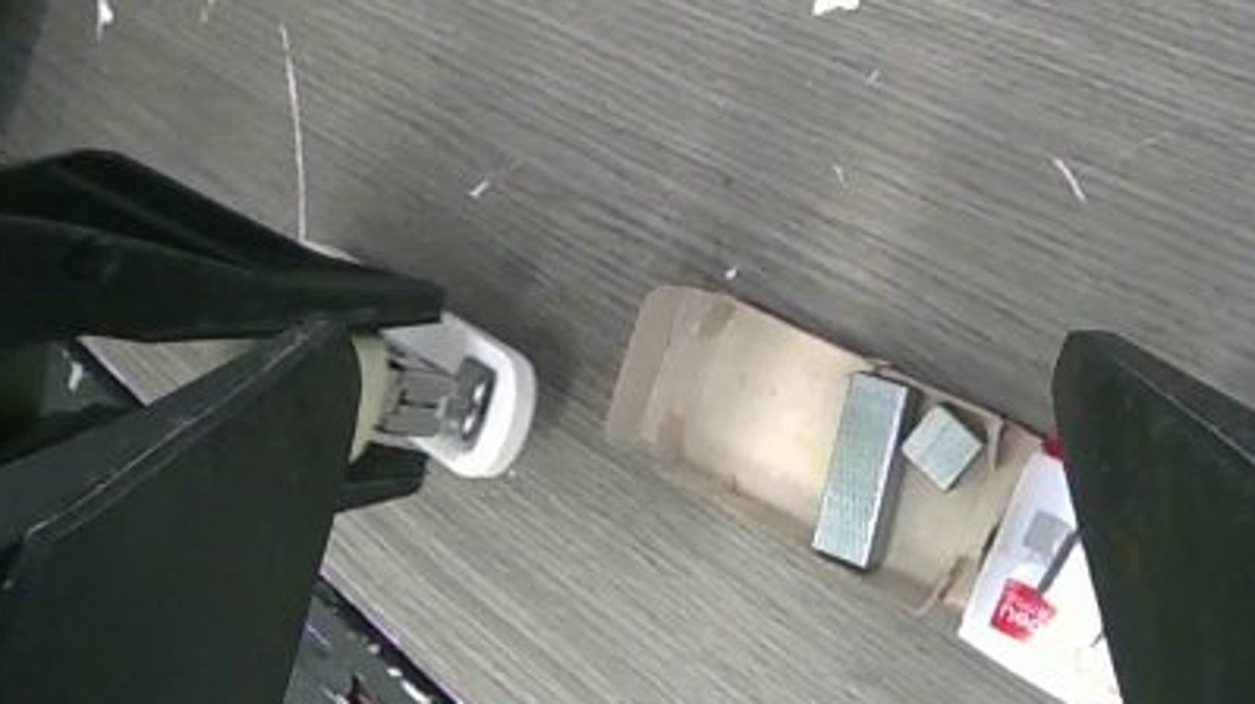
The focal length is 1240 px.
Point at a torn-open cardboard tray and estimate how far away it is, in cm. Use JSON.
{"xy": [731, 397], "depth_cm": 26.7}
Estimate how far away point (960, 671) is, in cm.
23.5
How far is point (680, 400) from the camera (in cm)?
27.1
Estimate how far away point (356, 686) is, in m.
0.32
